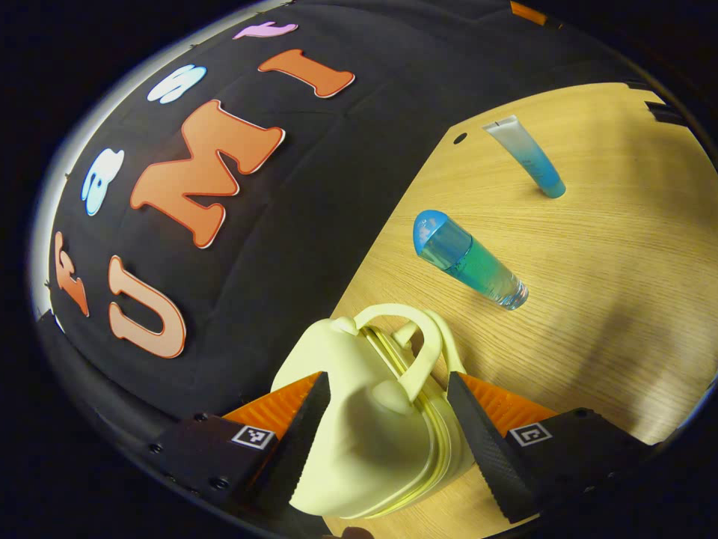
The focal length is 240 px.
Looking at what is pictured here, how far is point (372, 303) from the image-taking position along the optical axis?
1.639 ft

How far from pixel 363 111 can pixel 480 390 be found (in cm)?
78.5

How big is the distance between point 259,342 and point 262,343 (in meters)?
0.012

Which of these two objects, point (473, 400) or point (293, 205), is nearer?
point (473, 400)

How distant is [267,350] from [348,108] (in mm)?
854

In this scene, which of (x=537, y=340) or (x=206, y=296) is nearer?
(x=537, y=340)

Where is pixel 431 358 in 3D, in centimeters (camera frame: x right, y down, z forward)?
(6.5, 9.3, 19.7)

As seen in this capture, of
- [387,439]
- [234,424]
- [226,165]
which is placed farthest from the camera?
[226,165]

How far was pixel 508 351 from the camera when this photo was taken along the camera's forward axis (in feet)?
0.643

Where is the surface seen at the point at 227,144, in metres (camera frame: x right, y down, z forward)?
(-0.356, -0.367, 0.479)

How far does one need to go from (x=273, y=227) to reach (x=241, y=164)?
0.219 m

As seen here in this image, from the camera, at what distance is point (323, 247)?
2.130ft

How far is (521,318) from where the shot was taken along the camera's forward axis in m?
0.202

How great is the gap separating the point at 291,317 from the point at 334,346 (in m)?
0.443

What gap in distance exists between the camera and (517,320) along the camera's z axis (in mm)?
205

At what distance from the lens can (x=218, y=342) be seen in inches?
23.47

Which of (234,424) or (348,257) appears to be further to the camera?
(348,257)

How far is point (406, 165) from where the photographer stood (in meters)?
0.663

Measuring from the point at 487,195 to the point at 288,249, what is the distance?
0.494 metres

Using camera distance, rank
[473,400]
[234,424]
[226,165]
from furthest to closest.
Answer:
[226,165], [473,400], [234,424]

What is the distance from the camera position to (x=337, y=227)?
0.651 meters

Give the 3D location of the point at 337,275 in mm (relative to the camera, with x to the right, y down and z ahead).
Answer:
(-61, 18, 679)

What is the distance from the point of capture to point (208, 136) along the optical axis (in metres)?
0.447
